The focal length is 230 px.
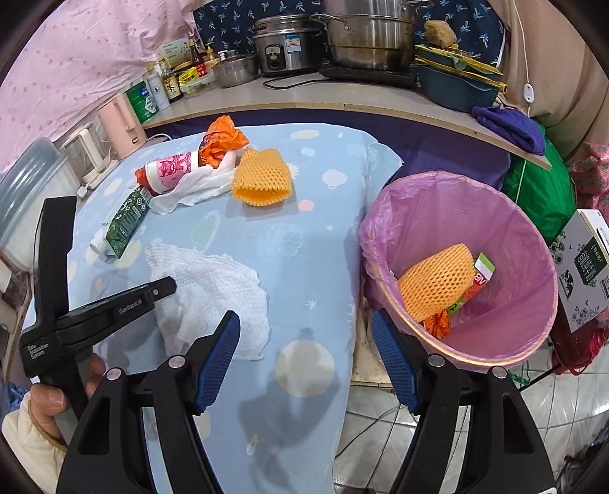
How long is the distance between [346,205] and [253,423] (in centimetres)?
25.6

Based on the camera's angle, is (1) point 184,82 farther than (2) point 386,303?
Yes

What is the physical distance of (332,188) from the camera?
0.302 metres

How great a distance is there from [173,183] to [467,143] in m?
0.635

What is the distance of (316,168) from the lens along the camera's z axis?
327mm

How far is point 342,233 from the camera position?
0.258 metres

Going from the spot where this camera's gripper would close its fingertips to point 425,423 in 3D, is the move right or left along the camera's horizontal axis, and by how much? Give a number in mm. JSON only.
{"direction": "right", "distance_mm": 32}

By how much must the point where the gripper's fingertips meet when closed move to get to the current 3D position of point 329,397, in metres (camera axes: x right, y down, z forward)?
(0.018, 0.079, 0.037)

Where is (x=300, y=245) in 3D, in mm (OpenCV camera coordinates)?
(-6, -10, 252)

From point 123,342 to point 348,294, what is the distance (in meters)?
0.256

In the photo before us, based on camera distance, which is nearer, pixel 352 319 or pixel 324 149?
pixel 352 319

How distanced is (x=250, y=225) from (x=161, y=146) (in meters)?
0.468

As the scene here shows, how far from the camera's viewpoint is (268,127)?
0.440 meters

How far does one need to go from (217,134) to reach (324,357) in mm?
342

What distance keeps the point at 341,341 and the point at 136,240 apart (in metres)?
0.315

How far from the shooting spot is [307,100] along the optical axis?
17.71 inches

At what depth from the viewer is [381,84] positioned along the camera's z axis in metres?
0.512

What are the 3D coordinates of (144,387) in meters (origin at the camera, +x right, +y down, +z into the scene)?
(-0.059, 0.048, 0.061)

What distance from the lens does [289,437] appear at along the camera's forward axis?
14.6 centimetres

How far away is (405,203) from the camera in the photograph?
265mm

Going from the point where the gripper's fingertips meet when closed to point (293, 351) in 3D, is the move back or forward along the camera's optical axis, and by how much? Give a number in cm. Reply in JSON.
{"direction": "forward", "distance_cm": 6.0}

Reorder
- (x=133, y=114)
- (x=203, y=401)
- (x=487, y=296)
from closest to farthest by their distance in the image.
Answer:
1. (x=203, y=401)
2. (x=487, y=296)
3. (x=133, y=114)

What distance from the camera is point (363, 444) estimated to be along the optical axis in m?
0.632

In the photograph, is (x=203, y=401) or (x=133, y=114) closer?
(x=203, y=401)

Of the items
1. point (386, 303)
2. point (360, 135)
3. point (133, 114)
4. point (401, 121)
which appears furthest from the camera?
point (133, 114)

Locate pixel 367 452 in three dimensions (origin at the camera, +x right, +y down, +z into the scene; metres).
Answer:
(0.222, 0.712, 0.607)

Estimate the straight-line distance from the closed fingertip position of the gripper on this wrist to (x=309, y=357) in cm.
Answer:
7.5
